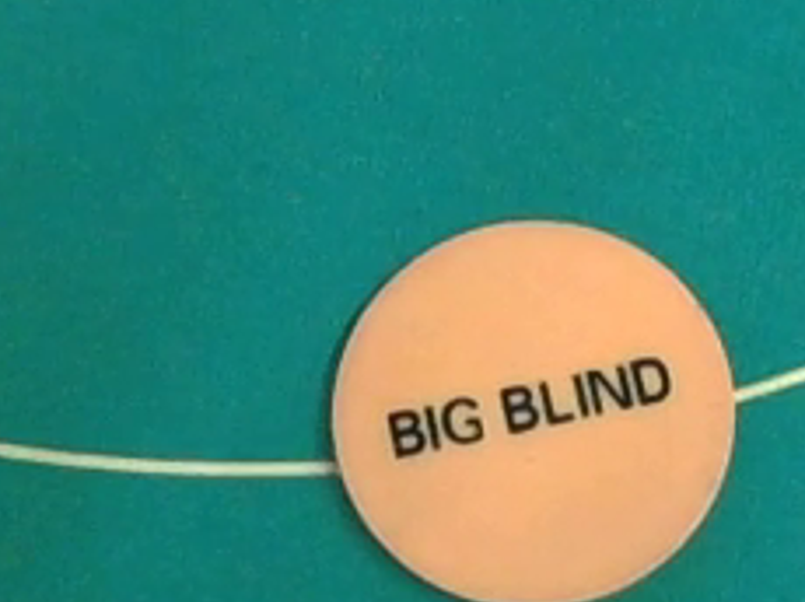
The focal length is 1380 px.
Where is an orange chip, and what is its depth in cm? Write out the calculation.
Location: (537, 390)
Endpoints: (334, 414), (733, 414)
Size in pixels = 733 - 334 = 399 px
Physical size ≈ 4.8 cm
Depth = focal length × physical size / size in pixels = 1380 × 4.8 / 399 = 16.6 cm
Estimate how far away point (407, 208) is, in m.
0.18
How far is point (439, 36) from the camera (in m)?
0.18
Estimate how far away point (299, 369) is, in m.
0.17
